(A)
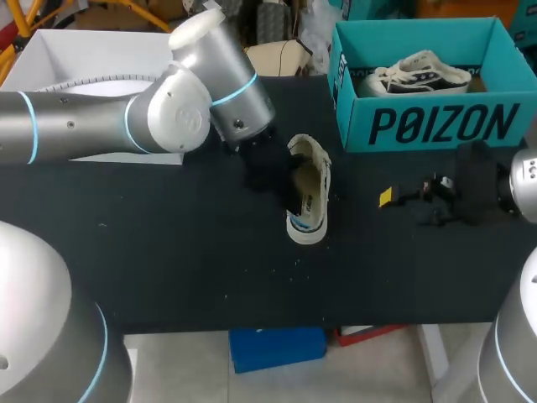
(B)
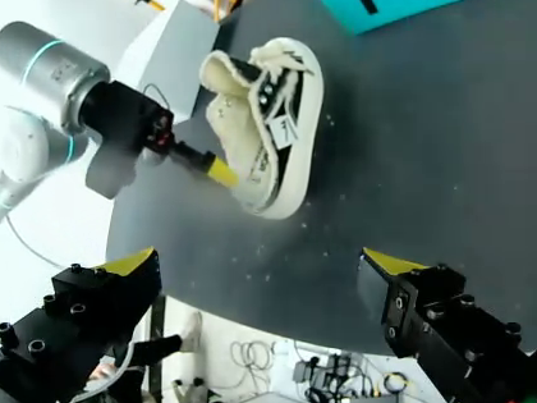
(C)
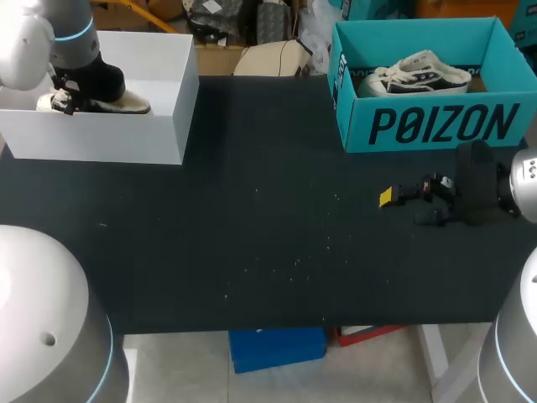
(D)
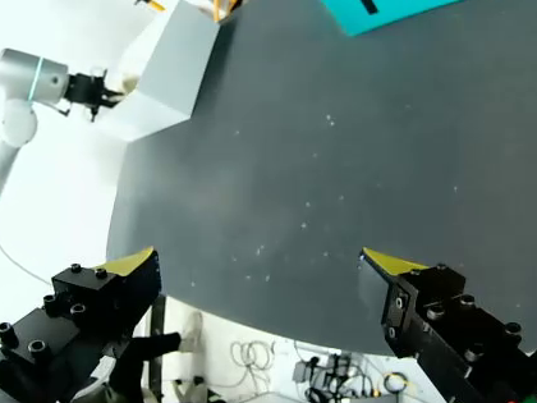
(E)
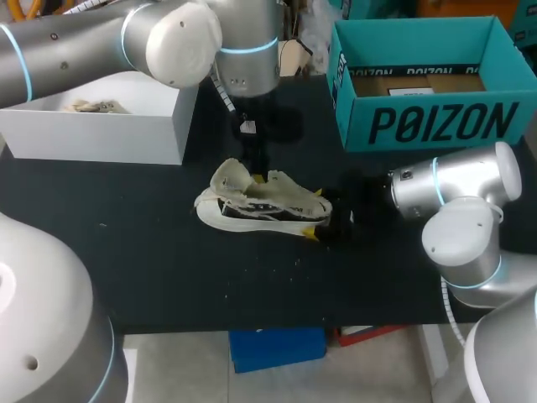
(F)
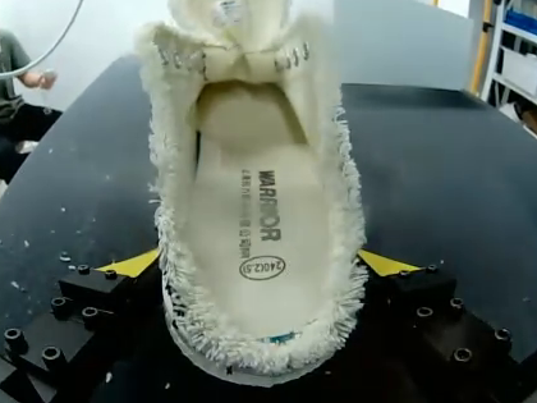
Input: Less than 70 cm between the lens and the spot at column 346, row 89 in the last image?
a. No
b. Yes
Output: b.
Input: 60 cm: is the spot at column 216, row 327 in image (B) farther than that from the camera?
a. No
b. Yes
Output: b.
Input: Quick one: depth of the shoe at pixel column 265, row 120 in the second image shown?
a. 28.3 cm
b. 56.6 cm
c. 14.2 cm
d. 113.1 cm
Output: a.
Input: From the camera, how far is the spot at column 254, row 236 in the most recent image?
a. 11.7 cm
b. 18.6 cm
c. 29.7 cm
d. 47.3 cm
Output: a.
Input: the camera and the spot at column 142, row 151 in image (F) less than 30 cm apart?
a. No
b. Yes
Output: b.
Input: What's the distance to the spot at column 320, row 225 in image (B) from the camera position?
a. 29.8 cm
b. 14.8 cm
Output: a.
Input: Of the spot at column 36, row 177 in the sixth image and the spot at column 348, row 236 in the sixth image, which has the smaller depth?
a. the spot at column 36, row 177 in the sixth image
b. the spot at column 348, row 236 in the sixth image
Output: b.
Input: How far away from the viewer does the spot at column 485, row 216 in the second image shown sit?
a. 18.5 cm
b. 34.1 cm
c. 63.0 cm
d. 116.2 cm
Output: a.
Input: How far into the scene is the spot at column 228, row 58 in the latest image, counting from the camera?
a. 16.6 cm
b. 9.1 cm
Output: a.
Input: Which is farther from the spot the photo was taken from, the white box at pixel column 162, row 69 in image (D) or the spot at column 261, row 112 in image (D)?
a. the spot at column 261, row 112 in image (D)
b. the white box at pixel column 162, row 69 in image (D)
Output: b.
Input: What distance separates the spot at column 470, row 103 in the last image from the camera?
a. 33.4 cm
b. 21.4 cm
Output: a.
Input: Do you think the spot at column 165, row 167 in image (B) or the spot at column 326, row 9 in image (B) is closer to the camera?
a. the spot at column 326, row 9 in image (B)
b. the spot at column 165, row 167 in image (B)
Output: a.
